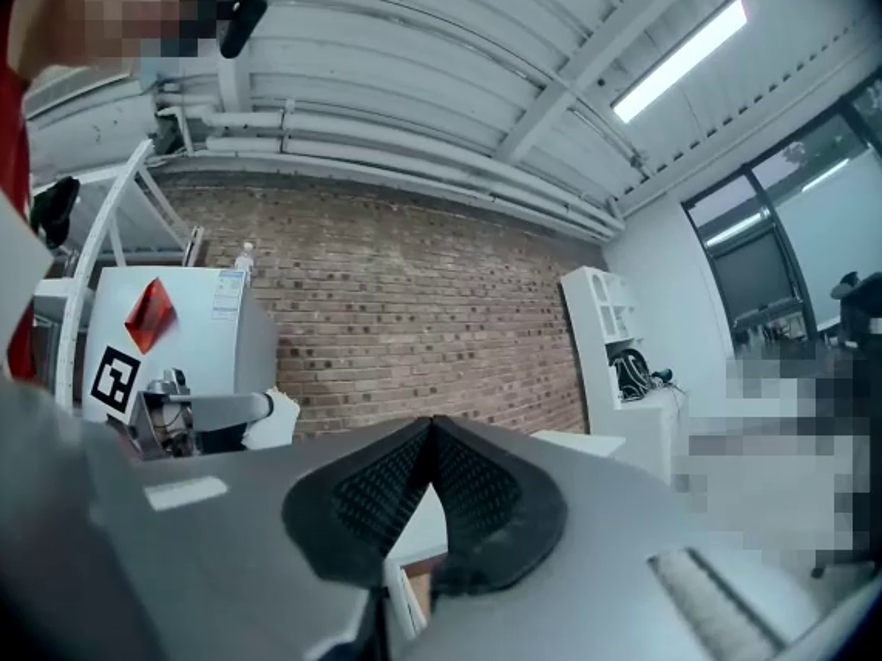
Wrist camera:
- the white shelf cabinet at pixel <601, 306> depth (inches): 63.8
